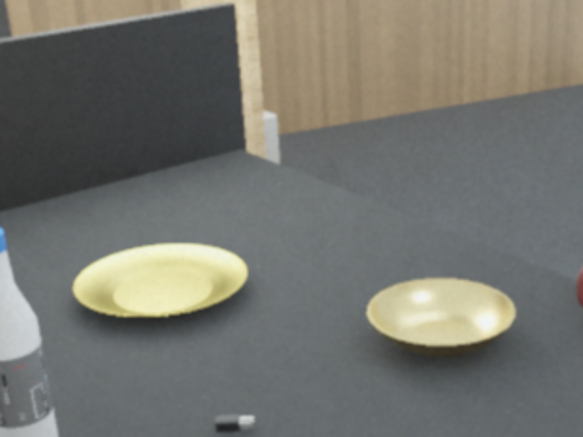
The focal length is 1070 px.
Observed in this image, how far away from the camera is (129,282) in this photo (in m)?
1.45

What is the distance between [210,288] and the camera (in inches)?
55.70

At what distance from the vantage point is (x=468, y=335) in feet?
4.11

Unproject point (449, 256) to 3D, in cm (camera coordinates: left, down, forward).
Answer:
(-21.9, 5.2, 147.9)

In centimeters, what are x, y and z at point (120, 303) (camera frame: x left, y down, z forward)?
(21.6, 10.9, 138.8)

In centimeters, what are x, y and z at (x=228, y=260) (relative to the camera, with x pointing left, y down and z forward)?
(8.4, 5.7, 145.8)

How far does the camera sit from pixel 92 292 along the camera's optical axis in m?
1.40

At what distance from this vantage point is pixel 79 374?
123.0 cm

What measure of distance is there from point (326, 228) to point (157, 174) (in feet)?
1.28

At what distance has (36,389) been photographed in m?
1.05

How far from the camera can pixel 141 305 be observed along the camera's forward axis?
54.30 inches

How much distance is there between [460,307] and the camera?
1302 millimetres

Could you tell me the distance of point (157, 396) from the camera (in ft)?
3.85

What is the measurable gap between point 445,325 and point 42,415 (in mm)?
483
